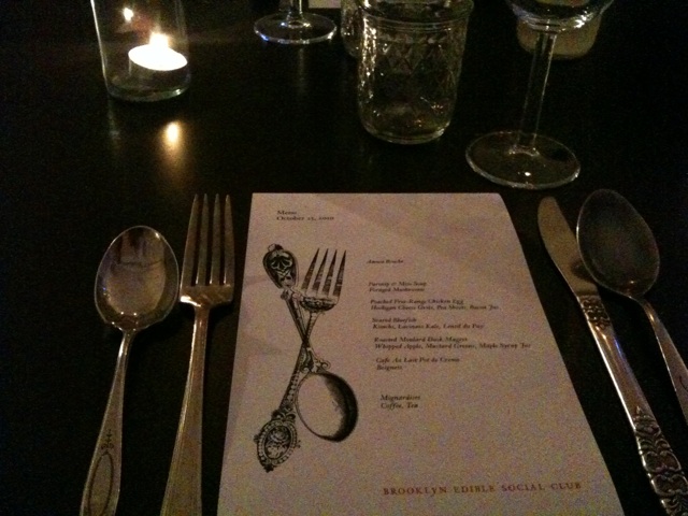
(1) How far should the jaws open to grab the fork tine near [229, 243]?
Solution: 4 mm
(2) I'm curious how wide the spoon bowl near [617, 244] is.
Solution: 37 mm
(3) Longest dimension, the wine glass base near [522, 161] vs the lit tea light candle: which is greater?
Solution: The wine glass base
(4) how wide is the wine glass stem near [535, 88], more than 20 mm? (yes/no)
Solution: No
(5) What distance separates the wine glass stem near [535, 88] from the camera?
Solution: 532 mm
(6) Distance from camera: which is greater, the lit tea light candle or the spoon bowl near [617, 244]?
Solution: The lit tea light candle
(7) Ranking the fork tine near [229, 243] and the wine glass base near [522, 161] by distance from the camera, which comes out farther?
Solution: The wine glass base
